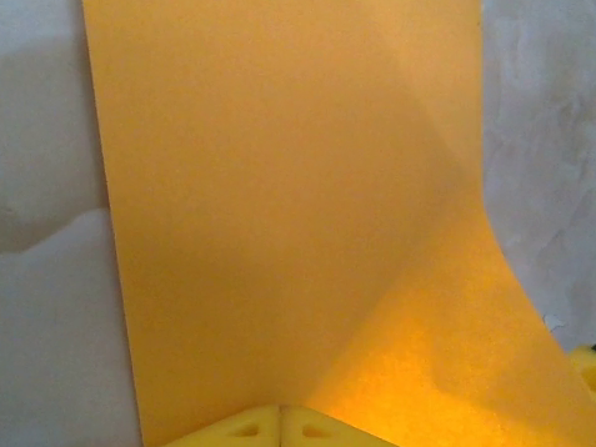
* **the spot at column 59, row 324 range from camera:** 7 centimeters
* **the spot at column 380, row 174 range from camera:** 11 centimeters
* **the spot at column 536, row 114 range from camera:** 15 centimeters
* **the spot at column 420, row 115 range from camera:** 11 centimeters
